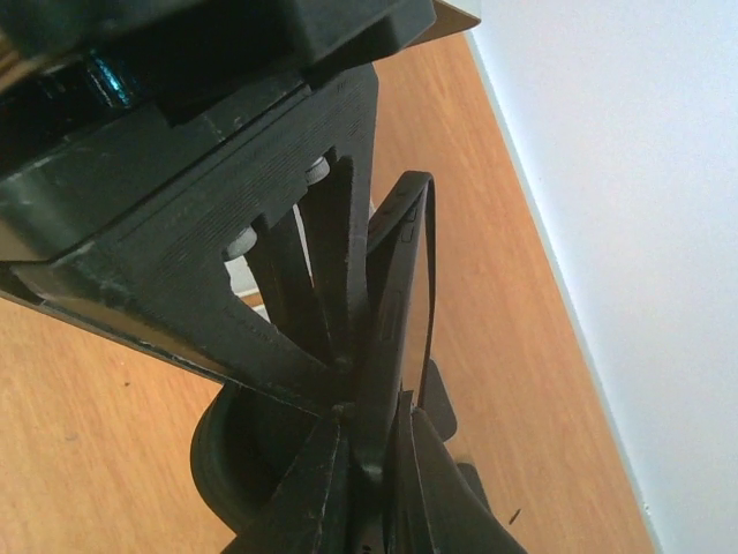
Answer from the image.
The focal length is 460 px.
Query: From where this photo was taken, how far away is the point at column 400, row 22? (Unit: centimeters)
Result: 6.4 cm
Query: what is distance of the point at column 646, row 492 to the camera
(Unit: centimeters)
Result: 52.4 cm
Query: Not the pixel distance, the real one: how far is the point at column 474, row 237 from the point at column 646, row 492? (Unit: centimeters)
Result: 37.4 cm
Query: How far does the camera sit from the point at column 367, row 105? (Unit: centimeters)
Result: 8.6 cm
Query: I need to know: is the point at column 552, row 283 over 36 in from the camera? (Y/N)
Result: N
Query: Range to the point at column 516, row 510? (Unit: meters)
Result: 0.405 m
